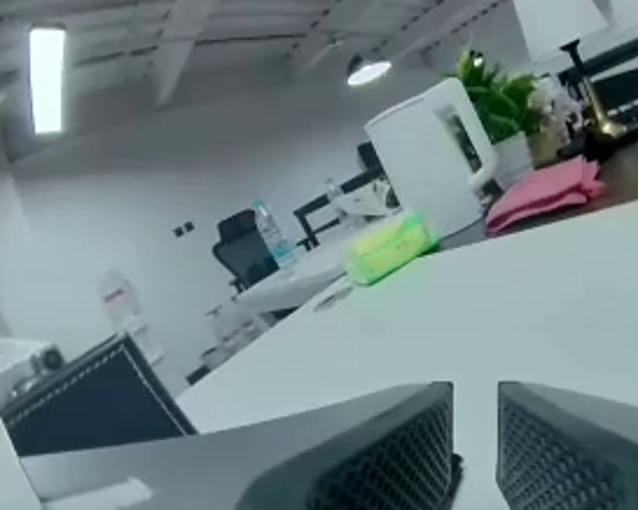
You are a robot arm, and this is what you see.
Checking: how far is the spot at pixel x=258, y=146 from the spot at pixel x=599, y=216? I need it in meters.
Around 4.108 m.
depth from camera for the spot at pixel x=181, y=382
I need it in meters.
Around 3.306 m.
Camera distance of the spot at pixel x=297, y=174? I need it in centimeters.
Around 424.5 cm.
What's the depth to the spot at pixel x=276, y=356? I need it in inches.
Around 17.7 in.
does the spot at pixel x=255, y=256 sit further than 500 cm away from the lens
No.
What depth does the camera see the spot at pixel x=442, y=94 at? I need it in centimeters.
Around 49.4 cm.
